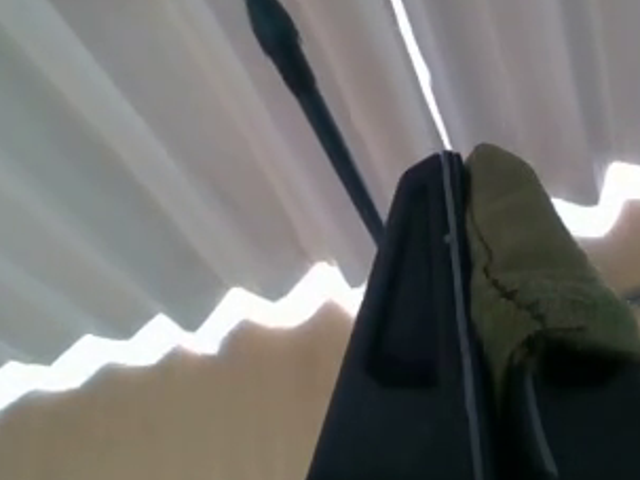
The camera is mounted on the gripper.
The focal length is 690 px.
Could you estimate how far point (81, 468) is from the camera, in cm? That's 133.2cm.
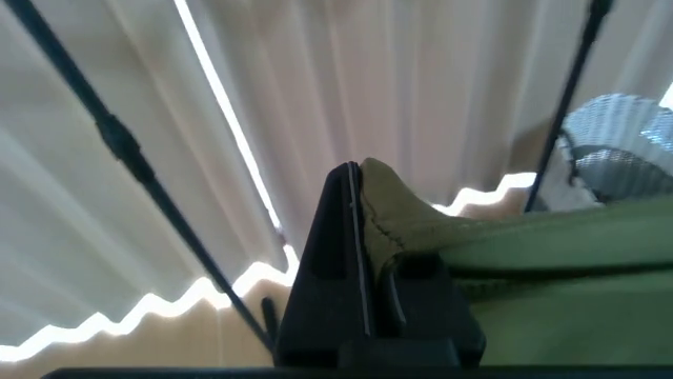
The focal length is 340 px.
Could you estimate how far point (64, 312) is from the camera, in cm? That's 102.0cm.
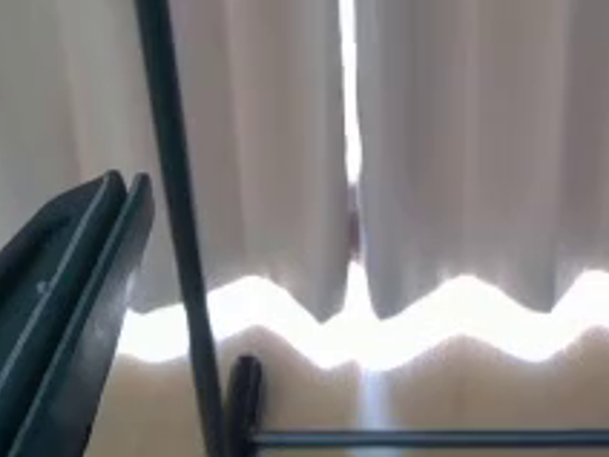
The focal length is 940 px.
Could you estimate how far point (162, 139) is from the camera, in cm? That's 67.5cm.
